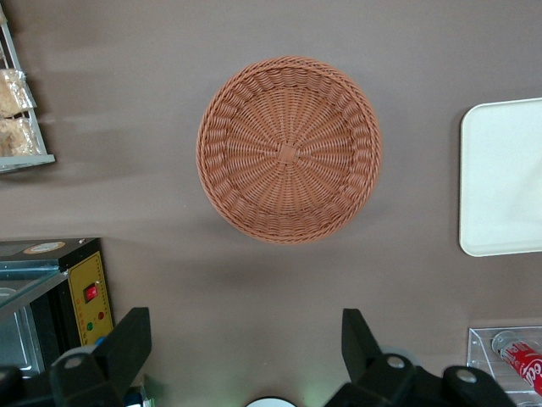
**Question:** Please determine how far apart the basket near (288,151) and the spot at (506,195) are. Give it in m.
**Answer:** The distance is about 0.388m.

**Question:** What's the length of the vector from the spot at (481,108) to the spot at (230,318) (m)?
**Answer:** Roughly 0.581m in a straight line.

**Question:** need distance the spot at (134,355) to the spot at (102,35)
Give it in m.
**Answer:** It's about 0.585m.

**Question:** Given the basket near (288,151) and the spot at (134,355), return the one farther from the camera.
**Answer:** The basket near (288,151) is further.

**Question:** Camera distance of the spot at (481,108) (m)?
**Answer:** 0.539m from the camera.

